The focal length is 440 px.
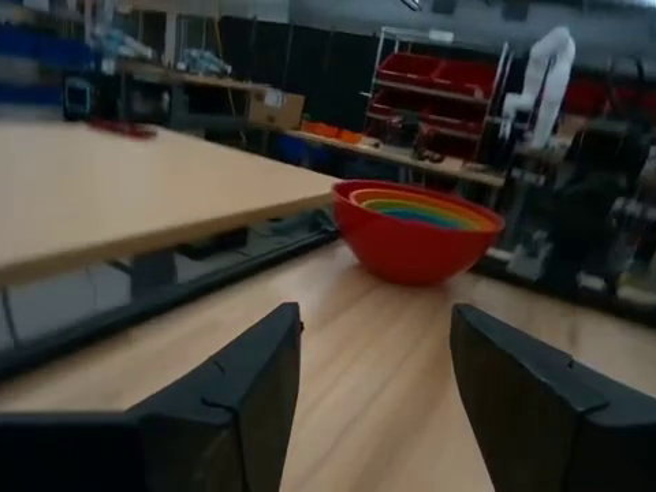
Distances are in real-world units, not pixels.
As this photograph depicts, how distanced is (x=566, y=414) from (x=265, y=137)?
343.8cm

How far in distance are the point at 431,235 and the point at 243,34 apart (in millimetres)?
4771

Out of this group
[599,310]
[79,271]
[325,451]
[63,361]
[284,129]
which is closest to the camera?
[325,451]

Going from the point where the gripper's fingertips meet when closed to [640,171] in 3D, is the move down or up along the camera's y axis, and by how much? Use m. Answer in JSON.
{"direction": "up", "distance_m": 0.106}

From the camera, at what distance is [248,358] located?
76 mm

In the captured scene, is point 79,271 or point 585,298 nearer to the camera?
point 79,271

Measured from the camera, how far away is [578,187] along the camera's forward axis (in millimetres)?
494

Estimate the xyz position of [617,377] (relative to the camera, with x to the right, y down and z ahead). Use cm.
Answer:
(32.3, 14.8, 47.7)

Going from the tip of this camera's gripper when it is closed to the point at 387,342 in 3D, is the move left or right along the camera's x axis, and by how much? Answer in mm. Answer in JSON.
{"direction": "right", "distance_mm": 49}

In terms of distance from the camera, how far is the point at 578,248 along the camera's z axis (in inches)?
26.21

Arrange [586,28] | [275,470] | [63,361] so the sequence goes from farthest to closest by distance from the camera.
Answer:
[586,28]
[63,361]
[275,470]

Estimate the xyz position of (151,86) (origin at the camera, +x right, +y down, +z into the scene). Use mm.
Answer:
(-1364, -1228, 3465)

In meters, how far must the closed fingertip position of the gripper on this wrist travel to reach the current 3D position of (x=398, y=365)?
0.34

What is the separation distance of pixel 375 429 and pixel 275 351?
29.3 cm

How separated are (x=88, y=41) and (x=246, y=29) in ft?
5.49

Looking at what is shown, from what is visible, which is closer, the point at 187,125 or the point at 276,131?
the point at 276,131

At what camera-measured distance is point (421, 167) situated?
2.70 metres

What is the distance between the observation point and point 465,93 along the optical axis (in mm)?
3646

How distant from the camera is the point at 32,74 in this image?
11.127 ft

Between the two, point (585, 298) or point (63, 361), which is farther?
point (585, 298)

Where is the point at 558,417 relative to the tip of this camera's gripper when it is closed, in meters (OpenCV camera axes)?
(0.019, 0.005, -0.046)

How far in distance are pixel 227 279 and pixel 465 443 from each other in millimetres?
319

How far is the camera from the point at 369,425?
34.4 cm

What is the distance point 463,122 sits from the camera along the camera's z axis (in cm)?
369.2

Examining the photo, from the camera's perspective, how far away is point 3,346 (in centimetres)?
34.8

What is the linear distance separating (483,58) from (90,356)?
3969 millimetres

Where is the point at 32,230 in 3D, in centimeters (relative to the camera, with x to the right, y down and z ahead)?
(-33.0, -1.7, 50.3)
